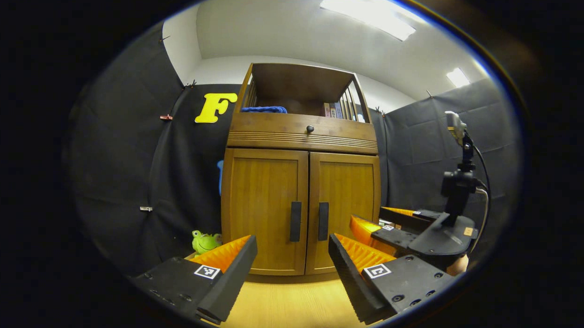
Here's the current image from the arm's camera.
which one is more distant the point at (215,231) or the frog toy at (205,240)
Answer in a sentence.
Answer:
The point at (215,231) lies farther out.
Who's farther from the camera here, the point at (177,182) or the point at (345,168)? Answer in a sentence.
Answer:
The point at (177,182) is further.
Estimate depth: the point at (348,175). Answer in a sentence.
Answer:
I'd estimate 50.7 centimetres.
